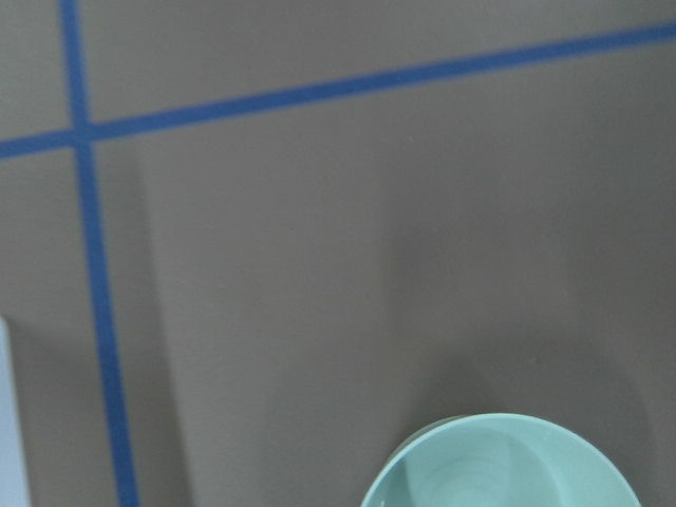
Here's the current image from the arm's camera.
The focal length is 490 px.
For this image, is point (x=652, y=346) less than 20cm away from the camera? Answer yes or no.
No
What's the camera depth reading for point (x=201, y=99)? (in cm) Leave out the unit.
25.8
distance camera point (x=267, y=481)
(in cm) Leave out the unit.
23.9
I want to know how far point (x=163, y=33) is from the camera. (in cm) Leave out the unit.
26.2
Please report the distance between the lens and point (x=556, y=465). (in cm) Leave out the unit.
23.6
